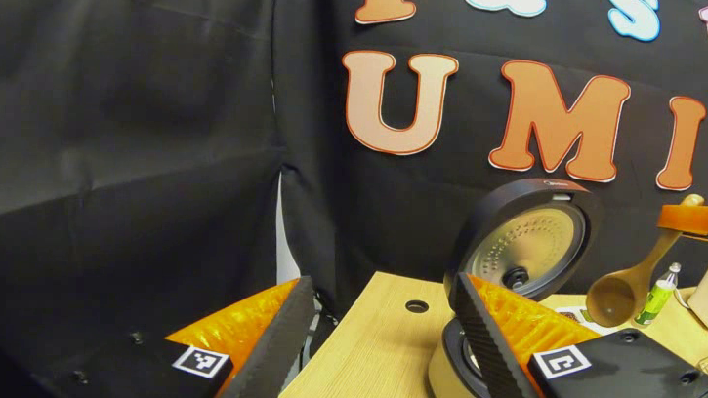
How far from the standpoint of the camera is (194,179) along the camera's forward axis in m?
0.677

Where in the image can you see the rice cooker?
(454, 393)

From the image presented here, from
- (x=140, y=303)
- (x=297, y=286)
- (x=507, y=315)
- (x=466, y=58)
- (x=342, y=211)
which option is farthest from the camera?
(x=342, y=211)

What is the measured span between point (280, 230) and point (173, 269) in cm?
48.6

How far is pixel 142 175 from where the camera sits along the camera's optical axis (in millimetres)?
535

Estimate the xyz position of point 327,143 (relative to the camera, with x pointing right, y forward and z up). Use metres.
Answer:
(-0.087, 0.997, 0.202)

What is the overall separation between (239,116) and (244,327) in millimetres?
819

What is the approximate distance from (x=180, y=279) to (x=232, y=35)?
2.438ft

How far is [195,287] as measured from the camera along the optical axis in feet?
2.433

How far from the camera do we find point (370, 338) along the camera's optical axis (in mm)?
617

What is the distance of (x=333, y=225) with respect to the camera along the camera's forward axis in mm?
1129

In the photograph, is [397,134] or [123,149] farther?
[397,134]

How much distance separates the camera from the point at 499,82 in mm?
675

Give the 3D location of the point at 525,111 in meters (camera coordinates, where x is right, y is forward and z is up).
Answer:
(0.435, 0.671, 0.238)

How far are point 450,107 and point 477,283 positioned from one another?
71.7cm

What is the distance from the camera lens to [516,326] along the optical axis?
0.320 ft

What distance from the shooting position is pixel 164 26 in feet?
1.591

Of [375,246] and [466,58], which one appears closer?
[466,58]
